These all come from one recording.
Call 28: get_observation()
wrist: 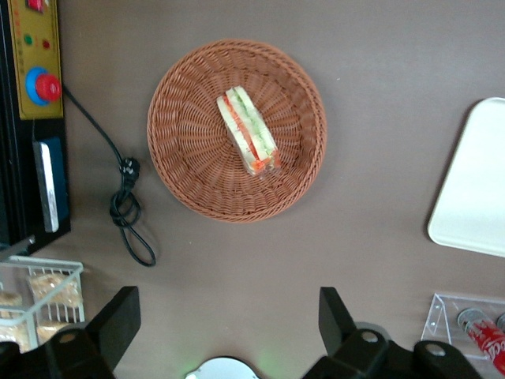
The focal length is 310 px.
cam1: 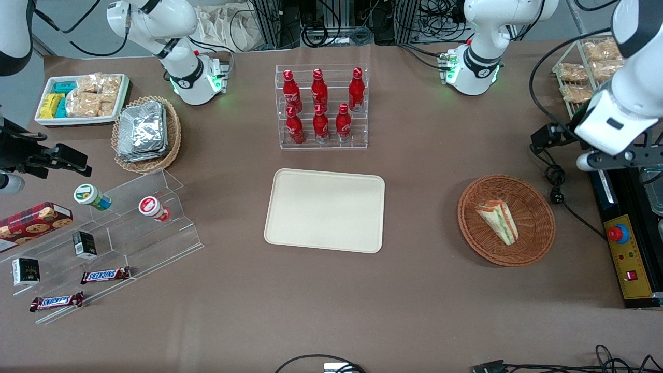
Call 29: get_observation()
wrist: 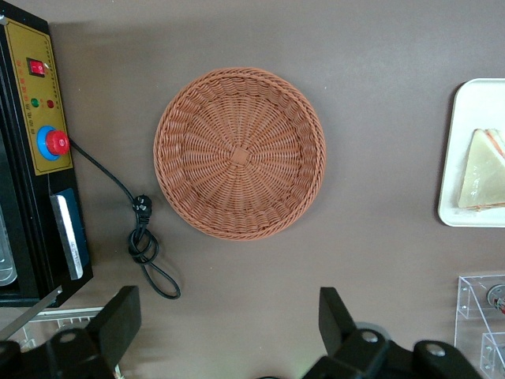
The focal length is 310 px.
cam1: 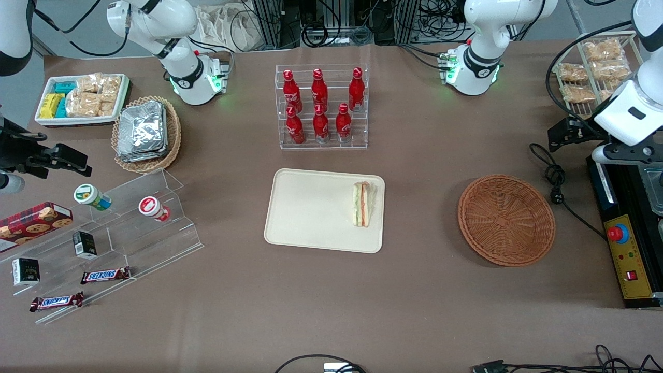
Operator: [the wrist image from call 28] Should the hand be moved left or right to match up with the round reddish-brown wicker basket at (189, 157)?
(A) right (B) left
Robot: B
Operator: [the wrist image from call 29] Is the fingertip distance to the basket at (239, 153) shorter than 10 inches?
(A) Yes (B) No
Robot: B
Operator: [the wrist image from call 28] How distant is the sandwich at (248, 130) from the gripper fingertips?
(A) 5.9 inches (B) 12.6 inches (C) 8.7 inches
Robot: B
